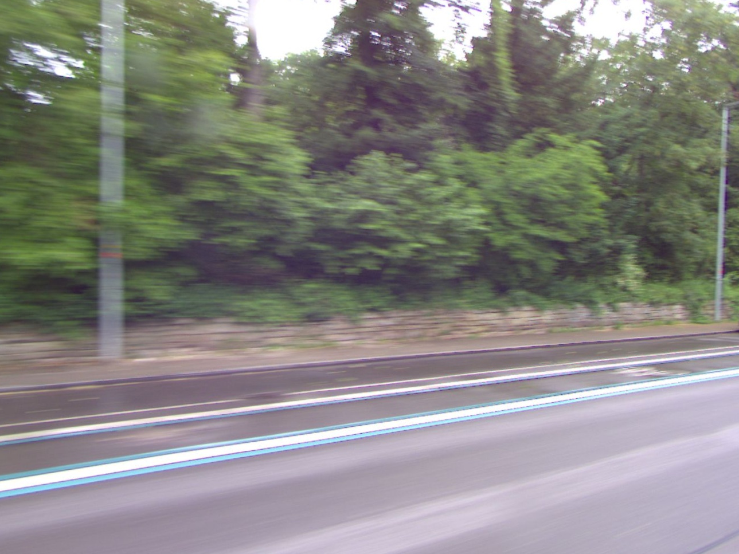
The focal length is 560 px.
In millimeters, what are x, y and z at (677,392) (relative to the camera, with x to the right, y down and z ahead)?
(4151, 1501, 8137)

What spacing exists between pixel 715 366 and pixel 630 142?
37.4ft

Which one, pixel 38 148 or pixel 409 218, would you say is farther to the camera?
pixel 409 218

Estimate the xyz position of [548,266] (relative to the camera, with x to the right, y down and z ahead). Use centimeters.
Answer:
(630, -35, 2079)

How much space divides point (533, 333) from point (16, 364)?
12.7m

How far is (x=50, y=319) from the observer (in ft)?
32.3

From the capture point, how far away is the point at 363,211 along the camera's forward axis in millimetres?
13173

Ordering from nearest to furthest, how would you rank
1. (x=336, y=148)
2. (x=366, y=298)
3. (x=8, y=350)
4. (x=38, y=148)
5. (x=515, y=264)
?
1. (x=8, y=350)
2. (x=38, y=148)
3. (x=366, y=298)
4. (x=515, y=264)
5. (x=336, y=148)

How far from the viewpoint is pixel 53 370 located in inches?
343

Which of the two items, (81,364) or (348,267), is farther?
(348,267)

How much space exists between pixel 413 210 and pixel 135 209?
6.43 m

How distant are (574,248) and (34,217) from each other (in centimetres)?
1596

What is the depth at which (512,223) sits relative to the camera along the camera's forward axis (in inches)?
651

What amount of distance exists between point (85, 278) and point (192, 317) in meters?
2.29

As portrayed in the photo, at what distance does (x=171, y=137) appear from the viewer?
11422mm

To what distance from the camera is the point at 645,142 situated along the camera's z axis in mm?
22144

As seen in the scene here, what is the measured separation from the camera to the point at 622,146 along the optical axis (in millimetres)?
19786

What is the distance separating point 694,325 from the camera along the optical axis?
779 inches

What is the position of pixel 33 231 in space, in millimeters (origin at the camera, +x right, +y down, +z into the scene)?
(-5804, -749, 9222)

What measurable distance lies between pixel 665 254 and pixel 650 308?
3.84 meters

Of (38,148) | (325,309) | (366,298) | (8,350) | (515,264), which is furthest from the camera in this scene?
(515,264)

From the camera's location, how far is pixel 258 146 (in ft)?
36.7

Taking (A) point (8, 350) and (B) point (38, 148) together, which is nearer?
(A) point (8, 350)
